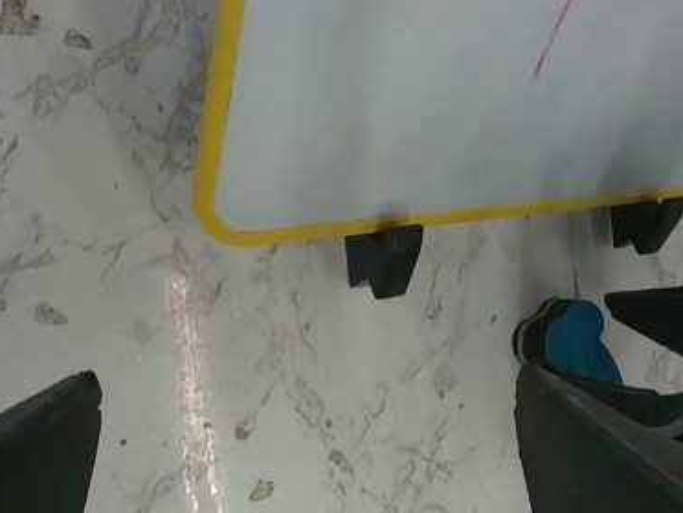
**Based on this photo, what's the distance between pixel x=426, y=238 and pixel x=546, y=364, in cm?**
~7.9 centimetres

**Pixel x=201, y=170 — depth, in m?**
Close to 0.212 metres.

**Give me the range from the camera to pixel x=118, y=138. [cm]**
Somewhere near 24.2 centimetres.

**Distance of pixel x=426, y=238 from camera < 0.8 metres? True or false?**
true

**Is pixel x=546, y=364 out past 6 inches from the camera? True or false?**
true

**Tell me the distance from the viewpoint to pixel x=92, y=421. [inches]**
That's 5.7 inches.

